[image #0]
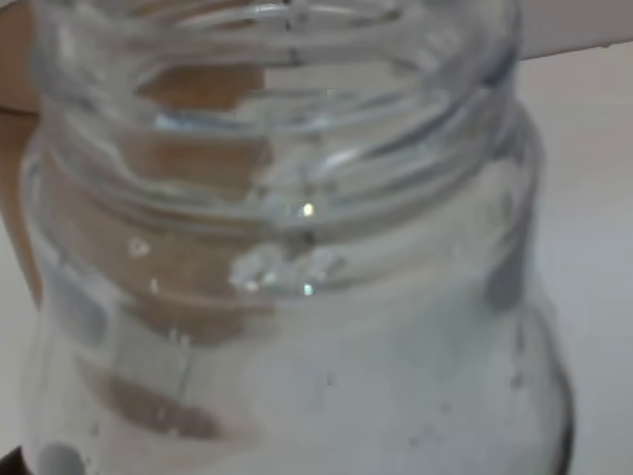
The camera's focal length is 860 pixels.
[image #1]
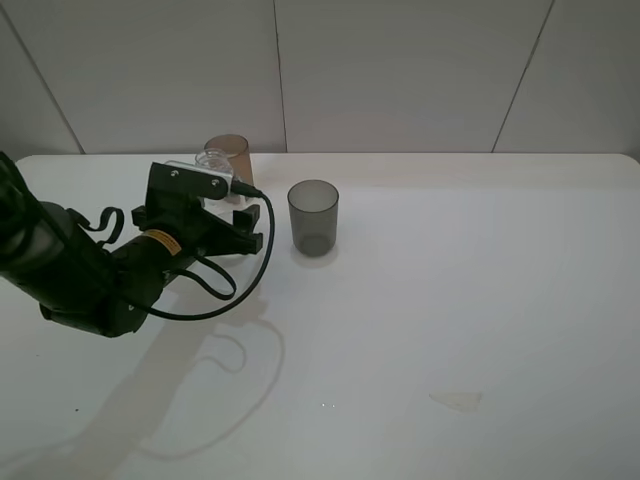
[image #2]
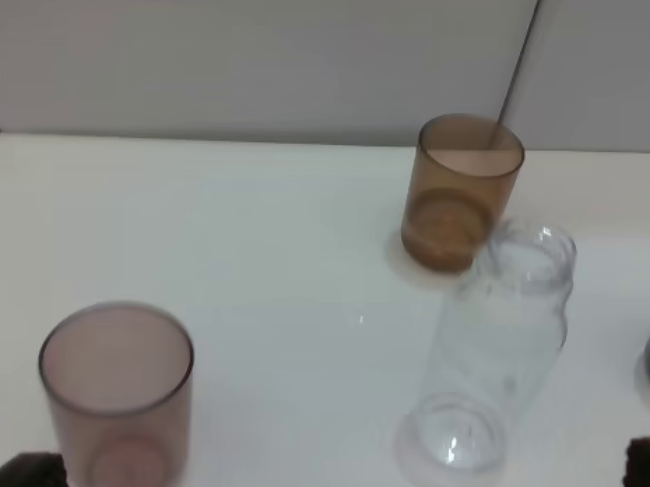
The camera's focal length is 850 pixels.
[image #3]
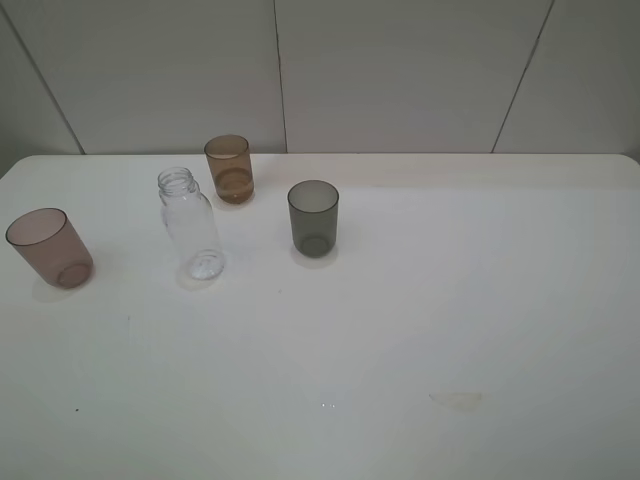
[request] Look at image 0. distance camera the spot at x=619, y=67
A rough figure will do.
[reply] 353 millimeters
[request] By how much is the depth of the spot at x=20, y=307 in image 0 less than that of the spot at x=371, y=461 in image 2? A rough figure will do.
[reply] 225 millimeters
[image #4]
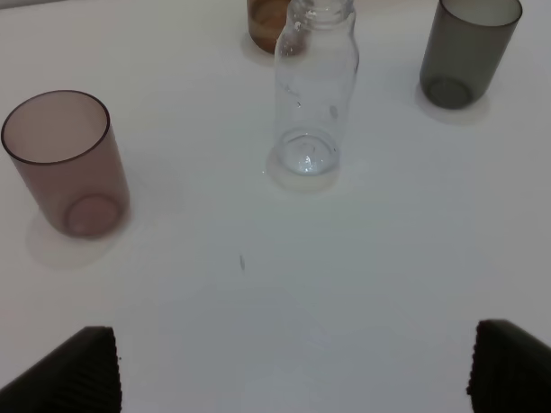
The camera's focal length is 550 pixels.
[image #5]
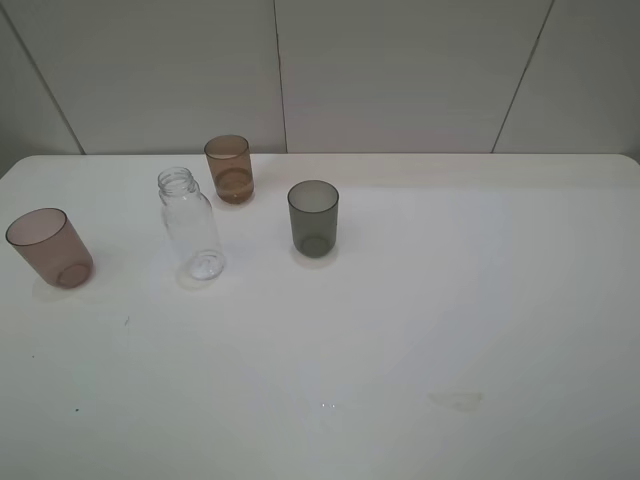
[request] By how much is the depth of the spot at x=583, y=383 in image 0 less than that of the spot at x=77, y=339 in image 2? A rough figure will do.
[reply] 178 millimeters
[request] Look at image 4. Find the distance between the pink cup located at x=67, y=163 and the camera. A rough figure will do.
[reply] 346 millimeters
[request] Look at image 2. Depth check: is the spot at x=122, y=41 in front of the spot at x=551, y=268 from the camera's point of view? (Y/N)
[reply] N
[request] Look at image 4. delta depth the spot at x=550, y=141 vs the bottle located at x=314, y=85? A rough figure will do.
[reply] 97 millimeters
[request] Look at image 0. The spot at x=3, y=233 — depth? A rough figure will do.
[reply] 276 millimeters
